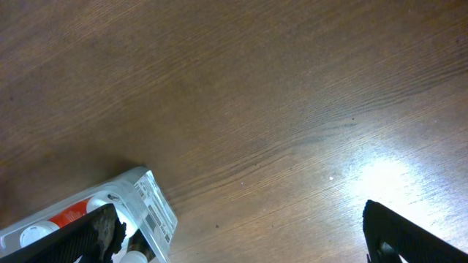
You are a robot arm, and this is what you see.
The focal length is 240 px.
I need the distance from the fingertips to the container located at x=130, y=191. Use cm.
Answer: 21.9
